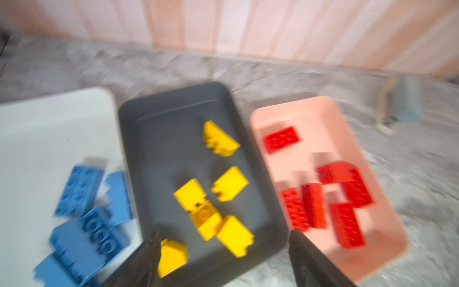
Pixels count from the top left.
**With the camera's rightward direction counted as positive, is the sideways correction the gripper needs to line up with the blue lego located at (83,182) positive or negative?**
Negative

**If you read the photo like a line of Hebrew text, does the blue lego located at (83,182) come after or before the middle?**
After

